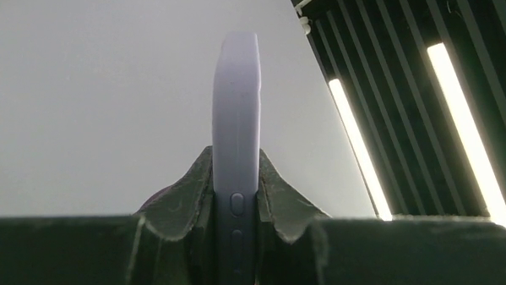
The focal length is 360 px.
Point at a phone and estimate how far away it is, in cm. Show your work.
Pixel: (236, 85)
Edge pixels: (212, 169), (257, 170)
Size in the image = sqrt((257 - 212)^2 + (170 - 169)^2) = 45 px
Actual size: about 1.2 cm
Distance from the camera = focal length * actual size / size in the image = 360 * 1.2 / 45 = 9.6 cm
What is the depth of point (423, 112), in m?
2.15
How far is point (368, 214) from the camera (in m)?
0.99
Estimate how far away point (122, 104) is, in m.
0.82
